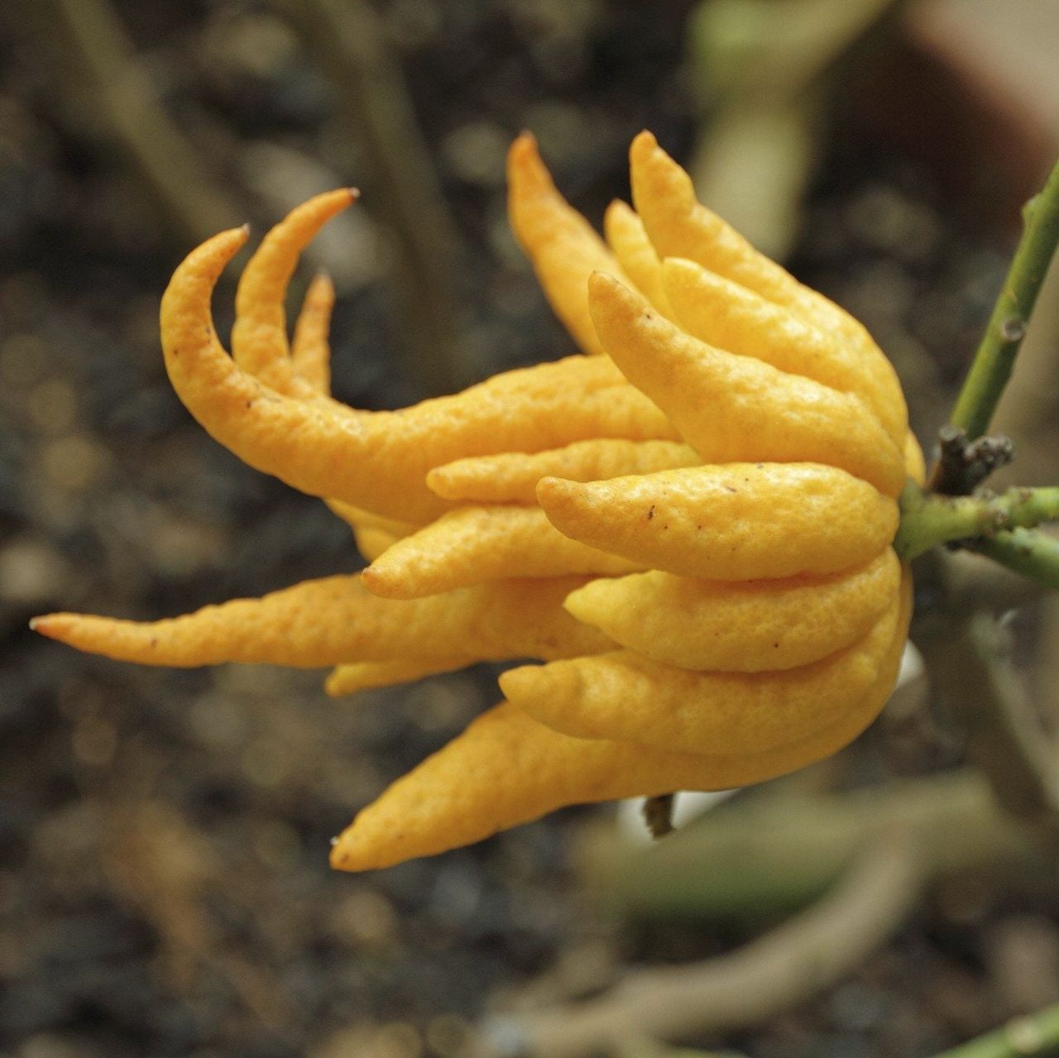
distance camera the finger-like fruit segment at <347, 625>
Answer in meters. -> 0.33 meters
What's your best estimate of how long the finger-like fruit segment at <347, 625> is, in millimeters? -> 104 millimeters
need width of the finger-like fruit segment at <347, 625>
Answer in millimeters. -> 15 millimeters
